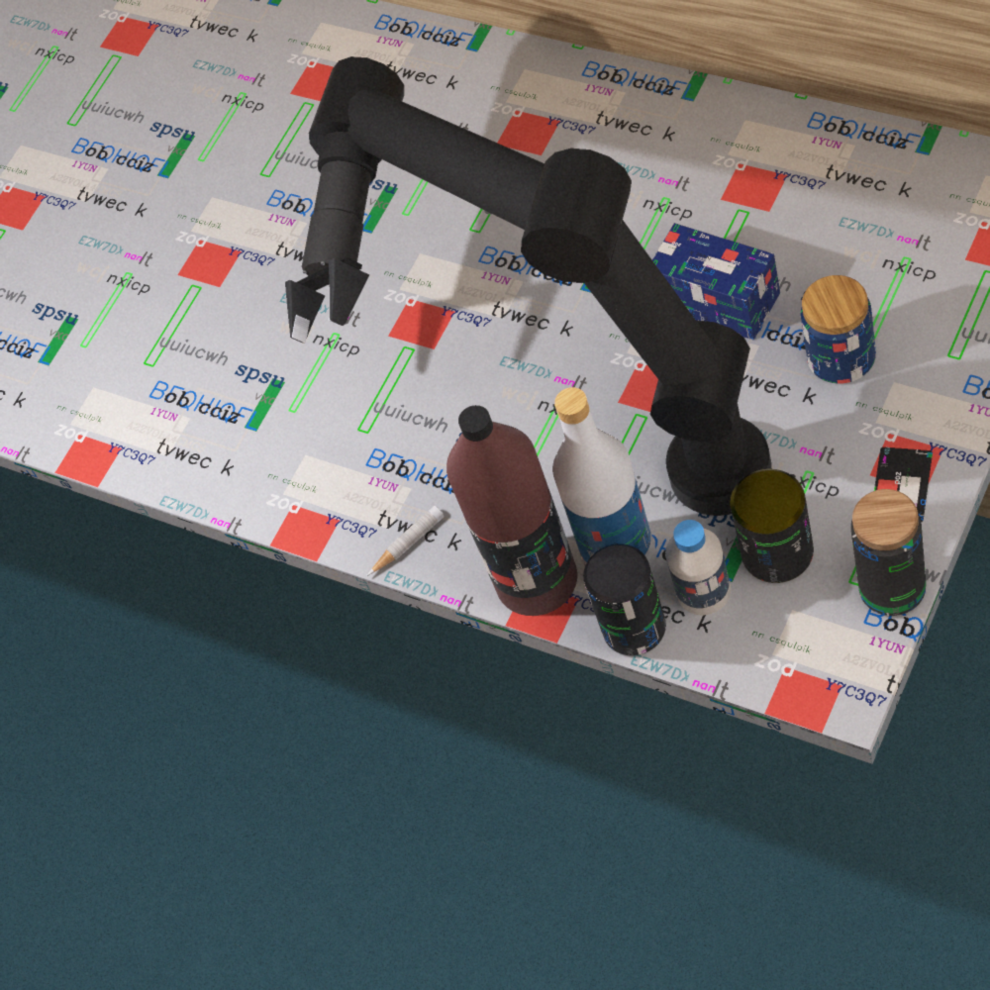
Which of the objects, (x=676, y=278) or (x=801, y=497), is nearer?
(x=801, y=497)

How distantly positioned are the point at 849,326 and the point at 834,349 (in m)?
0.04

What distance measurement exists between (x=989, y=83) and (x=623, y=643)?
2.459ft

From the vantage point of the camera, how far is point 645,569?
7.039 feet

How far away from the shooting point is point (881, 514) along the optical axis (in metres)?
2.10

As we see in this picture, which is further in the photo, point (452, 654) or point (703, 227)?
point (452, 654)

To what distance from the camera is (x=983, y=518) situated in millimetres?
3213

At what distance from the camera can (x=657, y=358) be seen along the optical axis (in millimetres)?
2105

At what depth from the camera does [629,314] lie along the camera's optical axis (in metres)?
2.05

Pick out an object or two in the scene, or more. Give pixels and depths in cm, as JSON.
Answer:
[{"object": "box", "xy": [720, 278], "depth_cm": 236.5}, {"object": "can", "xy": [625, 599], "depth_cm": 213.6}]

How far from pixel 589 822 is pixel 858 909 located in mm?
393

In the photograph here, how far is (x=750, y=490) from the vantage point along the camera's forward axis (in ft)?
7.15

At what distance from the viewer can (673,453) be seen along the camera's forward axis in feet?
7.58

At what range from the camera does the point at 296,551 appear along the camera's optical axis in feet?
7.82

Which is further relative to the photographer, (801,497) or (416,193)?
(416,193)

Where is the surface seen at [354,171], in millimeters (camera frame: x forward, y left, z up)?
(2322, 147, 340)

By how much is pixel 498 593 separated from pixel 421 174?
1.428ft

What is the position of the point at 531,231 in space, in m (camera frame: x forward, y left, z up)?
(1.950, -0.032, 0.233)
